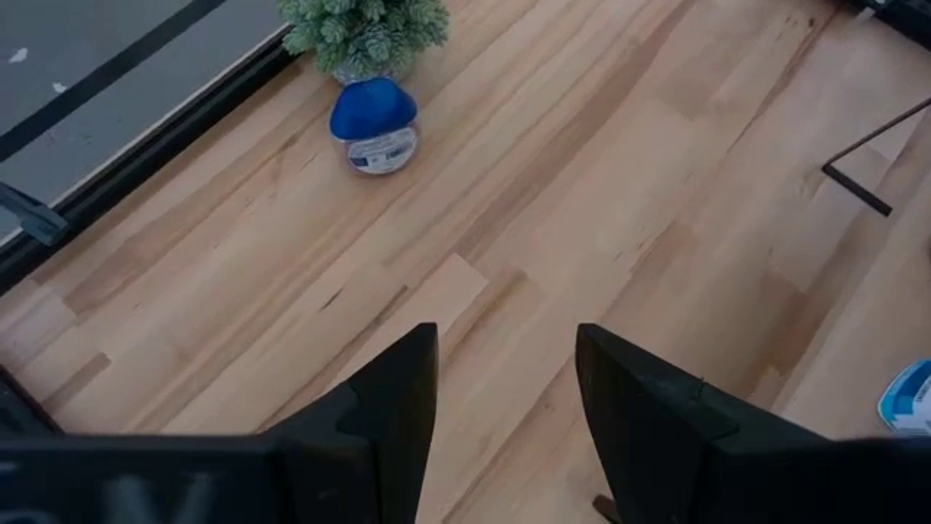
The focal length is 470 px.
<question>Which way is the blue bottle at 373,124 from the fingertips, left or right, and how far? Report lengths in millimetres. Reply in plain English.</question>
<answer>The left/right displacement of the blue bottle at 373,124 relative to the tool tip is 85 mm left.</answer>
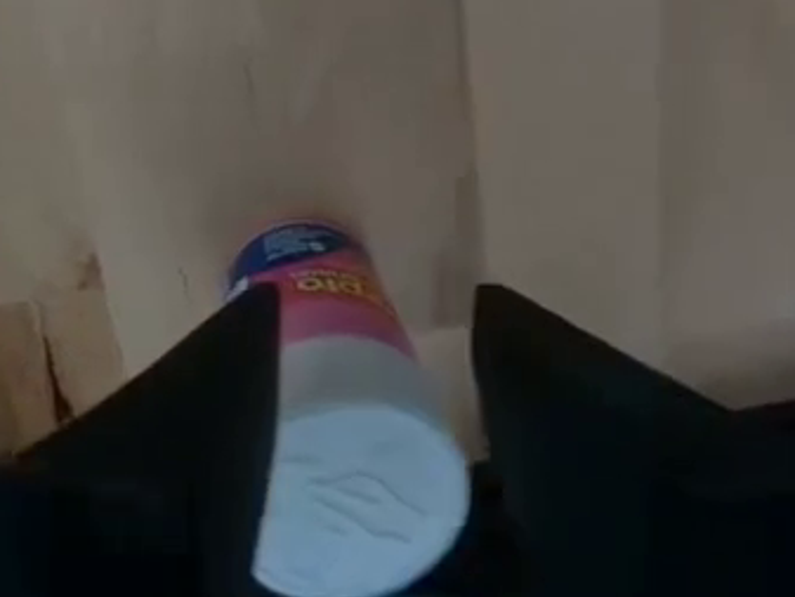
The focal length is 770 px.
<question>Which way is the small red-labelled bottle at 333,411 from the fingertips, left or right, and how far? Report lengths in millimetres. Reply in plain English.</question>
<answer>The left/right displacement of the small red-labelled bottle at 333,411 relative to the tool tip is 8 mm left.</answer>
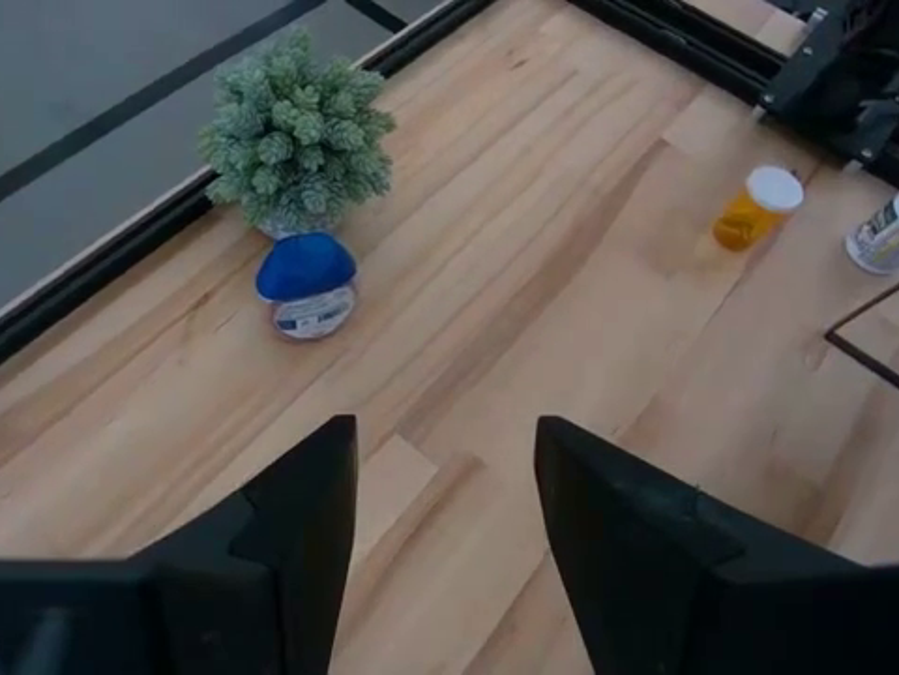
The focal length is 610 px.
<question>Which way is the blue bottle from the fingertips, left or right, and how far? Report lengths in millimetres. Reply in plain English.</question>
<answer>The left/right displacement of the blue bottle relative to the tool tip is 74 mm left.</answer>
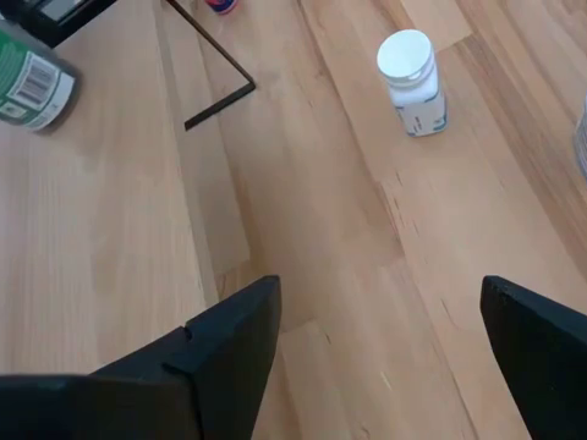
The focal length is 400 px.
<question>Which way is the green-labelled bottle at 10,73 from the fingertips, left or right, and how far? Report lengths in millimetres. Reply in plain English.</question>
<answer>The left/right displacement of the green-labelled bottle at 10,73 relative to the tool tip is 238 mm left.</answer>
